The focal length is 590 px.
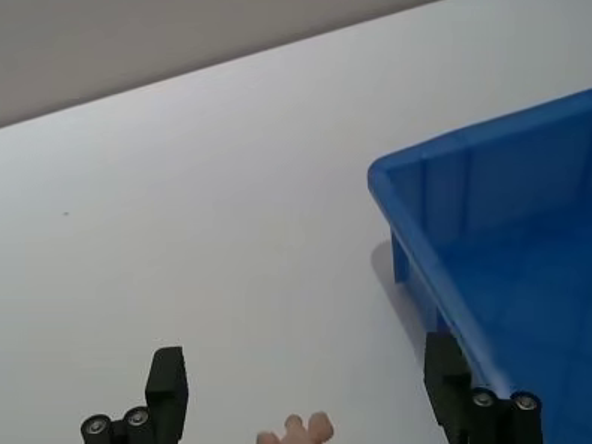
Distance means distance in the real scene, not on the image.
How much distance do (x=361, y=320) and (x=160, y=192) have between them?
172mm

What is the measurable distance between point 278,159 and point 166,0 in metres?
0.175

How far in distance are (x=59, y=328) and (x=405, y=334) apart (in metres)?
0.193

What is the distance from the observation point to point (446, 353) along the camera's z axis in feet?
0.586

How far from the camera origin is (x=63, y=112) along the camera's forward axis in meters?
0.488

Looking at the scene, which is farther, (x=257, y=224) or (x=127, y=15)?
(x=127, y=15)

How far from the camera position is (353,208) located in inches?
14.61

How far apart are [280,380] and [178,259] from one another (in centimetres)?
10.5

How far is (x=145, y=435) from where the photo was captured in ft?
0.517

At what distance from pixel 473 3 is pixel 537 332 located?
0.344 metres

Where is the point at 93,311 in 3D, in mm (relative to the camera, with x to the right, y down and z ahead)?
(-117, 51, 343)

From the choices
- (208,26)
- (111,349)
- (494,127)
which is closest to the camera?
(494,127)

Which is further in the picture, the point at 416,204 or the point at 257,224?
the point at 257,224

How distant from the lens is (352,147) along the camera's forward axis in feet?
1.346

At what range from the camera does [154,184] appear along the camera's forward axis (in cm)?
41.1

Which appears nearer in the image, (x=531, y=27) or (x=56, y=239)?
(x=56, y=239)

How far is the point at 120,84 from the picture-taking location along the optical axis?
1.653 feet

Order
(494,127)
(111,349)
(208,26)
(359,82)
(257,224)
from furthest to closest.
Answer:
(208,26)
(359,82)
(257,224)
(111,349)
(494,127)

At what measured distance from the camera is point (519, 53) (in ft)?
1.508

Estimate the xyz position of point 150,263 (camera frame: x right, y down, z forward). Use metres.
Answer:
(-0.089, 0.025, 0.362)

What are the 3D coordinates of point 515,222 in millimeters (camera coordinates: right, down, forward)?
(123, -1, 337)

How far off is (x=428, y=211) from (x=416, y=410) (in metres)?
0.098

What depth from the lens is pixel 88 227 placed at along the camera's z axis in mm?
390
